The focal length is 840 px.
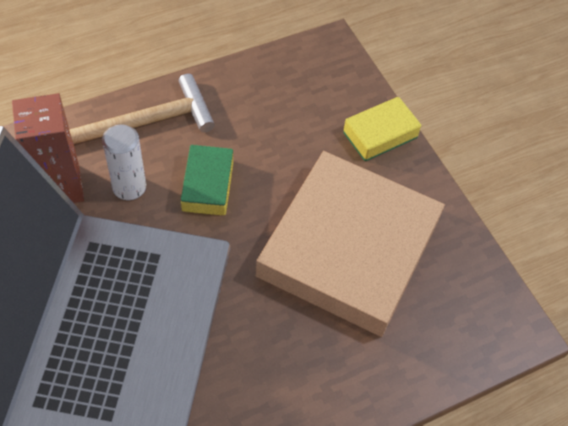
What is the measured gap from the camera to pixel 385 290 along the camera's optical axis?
1217mm

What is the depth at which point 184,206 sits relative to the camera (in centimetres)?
131.4

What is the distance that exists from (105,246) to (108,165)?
123mm

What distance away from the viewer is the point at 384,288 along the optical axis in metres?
1.22

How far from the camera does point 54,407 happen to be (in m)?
1.14

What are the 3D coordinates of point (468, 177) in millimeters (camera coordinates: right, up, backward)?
(489, 95, -2213)

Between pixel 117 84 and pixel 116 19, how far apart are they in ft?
0.82

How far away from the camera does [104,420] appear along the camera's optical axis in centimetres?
113.4

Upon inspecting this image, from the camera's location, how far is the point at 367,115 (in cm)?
140.4

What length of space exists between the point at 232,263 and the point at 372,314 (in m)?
0.23

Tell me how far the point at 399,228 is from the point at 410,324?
0.475 feet

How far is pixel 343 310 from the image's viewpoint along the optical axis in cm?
122.4

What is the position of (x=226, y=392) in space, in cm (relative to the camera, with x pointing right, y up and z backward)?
(-8.1, -25.2, -117.7)

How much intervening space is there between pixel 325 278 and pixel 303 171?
0.759ft

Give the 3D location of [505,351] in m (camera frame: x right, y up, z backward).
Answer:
(0.326, -0.204, -1.231)

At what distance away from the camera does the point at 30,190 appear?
3.887 feet

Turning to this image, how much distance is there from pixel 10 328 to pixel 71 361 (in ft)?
0.32

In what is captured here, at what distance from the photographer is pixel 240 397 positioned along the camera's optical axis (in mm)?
1174
